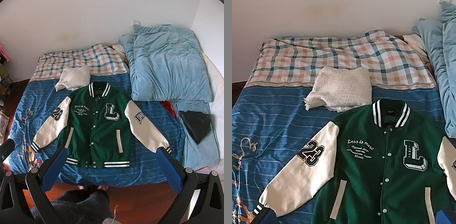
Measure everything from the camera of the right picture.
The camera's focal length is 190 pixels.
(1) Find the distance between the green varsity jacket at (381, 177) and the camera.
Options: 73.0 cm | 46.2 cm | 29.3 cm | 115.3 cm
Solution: 73.0 cm
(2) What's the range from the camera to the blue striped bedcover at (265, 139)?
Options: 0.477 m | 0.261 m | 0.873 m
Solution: 0.873 m
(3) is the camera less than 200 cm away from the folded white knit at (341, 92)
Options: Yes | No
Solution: Yes
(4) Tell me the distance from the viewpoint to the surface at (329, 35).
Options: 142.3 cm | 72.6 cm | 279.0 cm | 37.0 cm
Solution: 142.3 cm
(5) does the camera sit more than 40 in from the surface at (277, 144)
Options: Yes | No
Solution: No
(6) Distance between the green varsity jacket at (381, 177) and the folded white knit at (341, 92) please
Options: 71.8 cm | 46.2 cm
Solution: 46.2 cm
